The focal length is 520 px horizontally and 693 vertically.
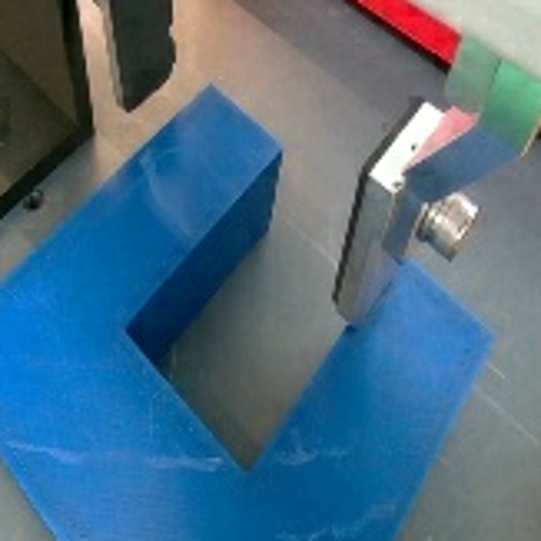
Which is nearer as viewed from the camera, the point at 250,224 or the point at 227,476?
the point at 227,476

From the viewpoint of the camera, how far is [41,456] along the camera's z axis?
0.108m

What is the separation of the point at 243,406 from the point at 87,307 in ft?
0.170

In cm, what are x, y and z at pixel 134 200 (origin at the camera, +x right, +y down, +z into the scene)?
(-3.8, -1.5, 14.1)

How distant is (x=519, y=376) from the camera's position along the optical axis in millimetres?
170

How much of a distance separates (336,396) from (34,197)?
0.117 m

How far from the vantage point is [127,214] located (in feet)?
0.455

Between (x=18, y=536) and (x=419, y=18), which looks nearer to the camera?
(x=18, y=536)

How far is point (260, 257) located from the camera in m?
0.175

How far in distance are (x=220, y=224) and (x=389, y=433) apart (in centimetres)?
6.0

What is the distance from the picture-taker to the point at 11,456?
107 millimetres

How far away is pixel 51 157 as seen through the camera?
6.92 inches

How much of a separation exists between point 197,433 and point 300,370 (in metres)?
0.051

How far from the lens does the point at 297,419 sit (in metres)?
0.121

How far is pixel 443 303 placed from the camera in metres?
0.141

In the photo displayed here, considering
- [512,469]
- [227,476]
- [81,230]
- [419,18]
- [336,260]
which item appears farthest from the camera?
[419,18]

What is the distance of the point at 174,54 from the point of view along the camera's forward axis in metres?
0.159

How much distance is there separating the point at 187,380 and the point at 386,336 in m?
0.058

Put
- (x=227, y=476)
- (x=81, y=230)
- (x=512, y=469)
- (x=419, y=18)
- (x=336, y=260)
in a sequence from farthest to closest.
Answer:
(x=419, y=18) → (x=336, y=260) → (x=512, y=469) → (x=81, y=230) → (x=227, y=476)

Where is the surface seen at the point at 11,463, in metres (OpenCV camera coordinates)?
(-0.056, 0.031, 0.106)

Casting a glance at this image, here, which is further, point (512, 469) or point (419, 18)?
point (419, 18)

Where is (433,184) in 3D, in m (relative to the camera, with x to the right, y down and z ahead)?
(0.032, -0.013, 0.106)

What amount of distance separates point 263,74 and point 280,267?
7.2 cm
